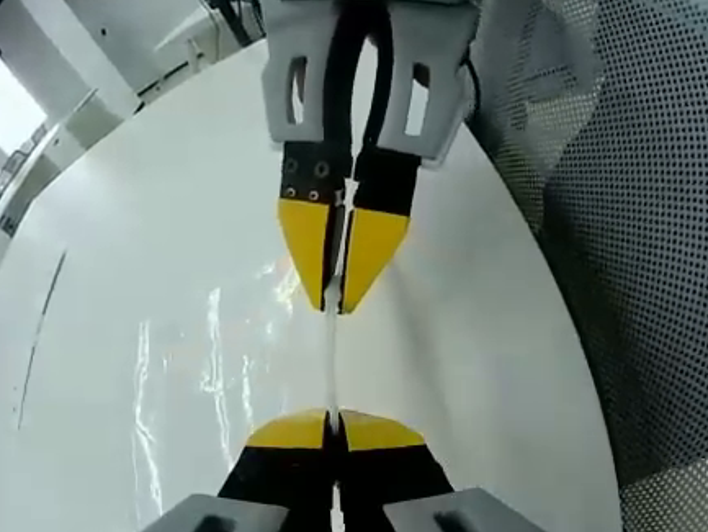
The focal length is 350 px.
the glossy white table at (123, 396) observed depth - 9 inches
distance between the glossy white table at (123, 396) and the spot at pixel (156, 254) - 6 inches
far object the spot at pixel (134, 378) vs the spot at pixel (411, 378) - the spot at pixel (134, 378)
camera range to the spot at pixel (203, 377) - 9 inches
